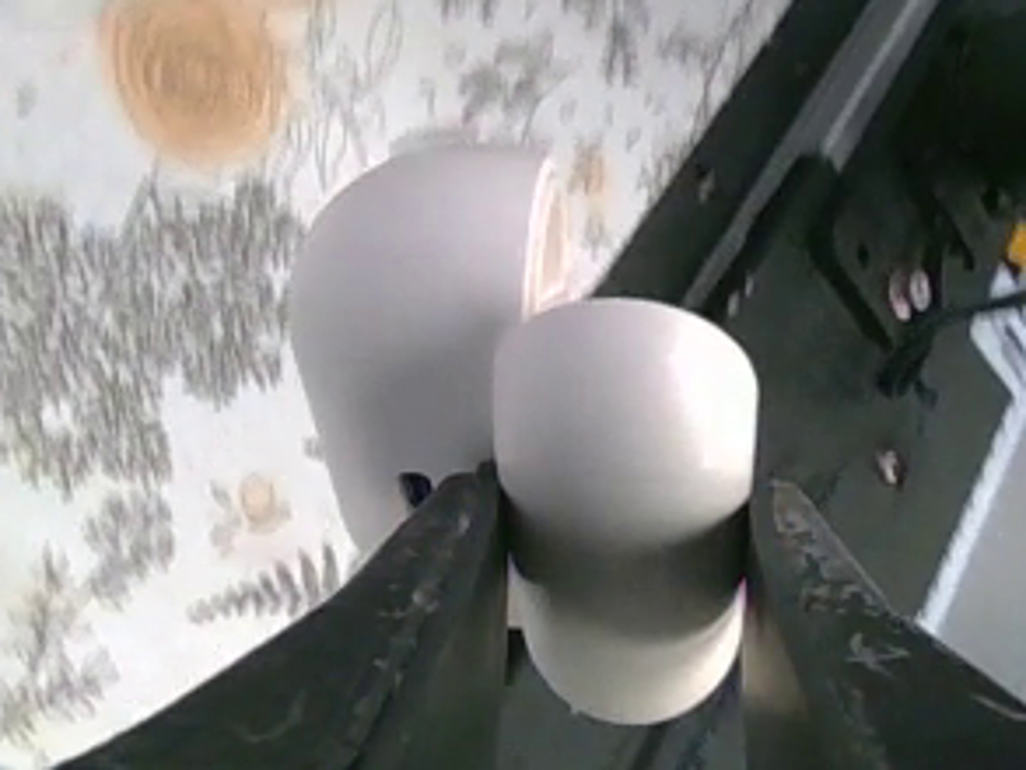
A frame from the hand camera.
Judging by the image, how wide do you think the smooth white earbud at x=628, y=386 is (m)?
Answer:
0.020 m
